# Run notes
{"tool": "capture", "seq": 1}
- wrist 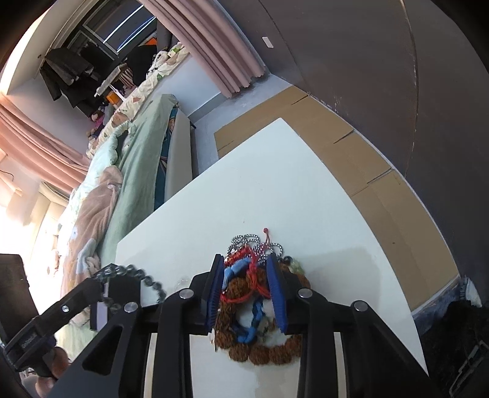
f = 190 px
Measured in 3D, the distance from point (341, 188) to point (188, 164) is 0.981 m.
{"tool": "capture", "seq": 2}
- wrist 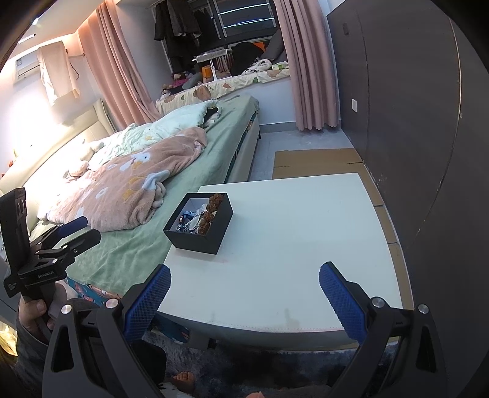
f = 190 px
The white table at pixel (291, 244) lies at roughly 0.338 m from the camera.
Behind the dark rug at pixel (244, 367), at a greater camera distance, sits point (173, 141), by 0.228 m.
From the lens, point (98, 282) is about 0.364 m away.
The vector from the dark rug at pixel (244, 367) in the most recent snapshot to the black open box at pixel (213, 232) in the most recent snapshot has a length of 0.546 m.
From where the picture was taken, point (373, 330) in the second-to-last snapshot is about 0.051 m away.
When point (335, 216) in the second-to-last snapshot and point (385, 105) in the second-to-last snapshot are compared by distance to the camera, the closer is point (335, 216) in the second-to-last snapshot.
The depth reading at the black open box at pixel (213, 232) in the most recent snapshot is 0.350 m.
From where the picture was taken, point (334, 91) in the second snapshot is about 1.314 m away.
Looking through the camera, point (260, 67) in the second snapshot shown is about 1.500 m away.
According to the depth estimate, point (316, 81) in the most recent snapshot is 1.261 m from the camera.
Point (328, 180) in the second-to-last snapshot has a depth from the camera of 0.168 m.
